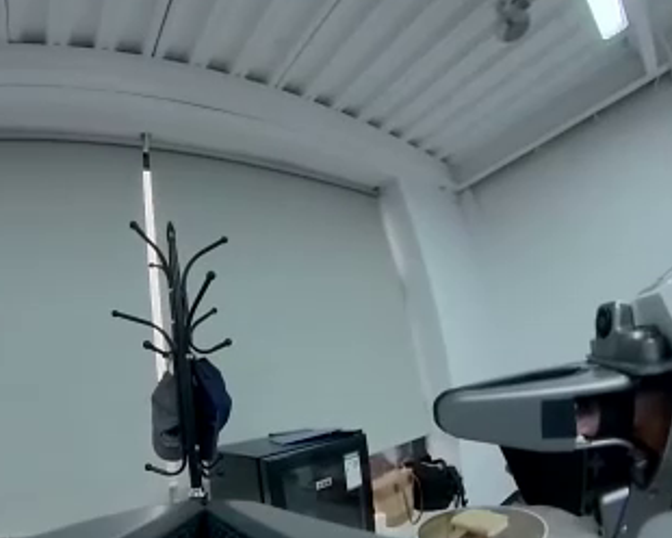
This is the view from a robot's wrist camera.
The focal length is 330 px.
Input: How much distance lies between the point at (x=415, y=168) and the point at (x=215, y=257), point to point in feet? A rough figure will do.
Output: 6
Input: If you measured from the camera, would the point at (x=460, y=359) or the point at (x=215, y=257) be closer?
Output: point at (x=215, y=257)
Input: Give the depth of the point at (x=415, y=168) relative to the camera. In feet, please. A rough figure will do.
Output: 9
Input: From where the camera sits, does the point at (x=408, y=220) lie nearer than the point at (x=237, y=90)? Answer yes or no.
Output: No.
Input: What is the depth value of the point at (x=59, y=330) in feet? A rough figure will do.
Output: 3
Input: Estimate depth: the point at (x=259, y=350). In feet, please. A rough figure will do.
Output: 5
